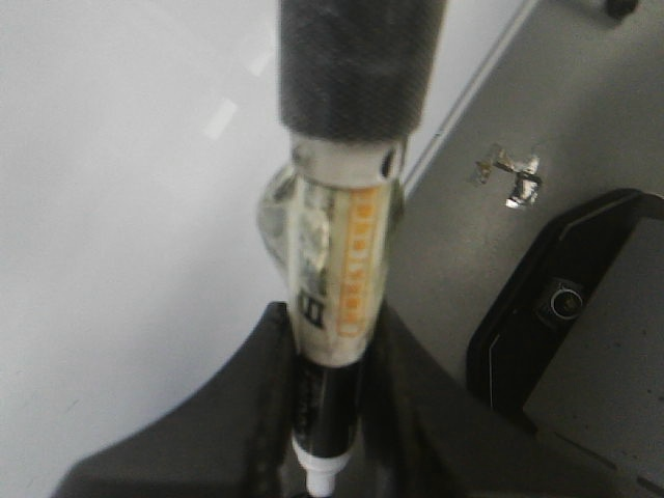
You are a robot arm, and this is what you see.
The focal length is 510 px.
The cylindrical marker pen @ x=337, y=301 appears at a camera distance of 9.7 centimetres.
The distance separating the point at x=507, y=102 and the cylindrical marker pen @ x=337, y=301 is roughly 104.5 centimetres.
The z-distance from the camera to the point at x=641, y=214 is 87.5 centimetres.
The estimated distance from the point at x=636, y=178 to the point at x=431, y=441 is 111.0 centimetres.
The distance from the point at x=355, y=137 to the point at x=641, y=214 is 95.6 centimetres.
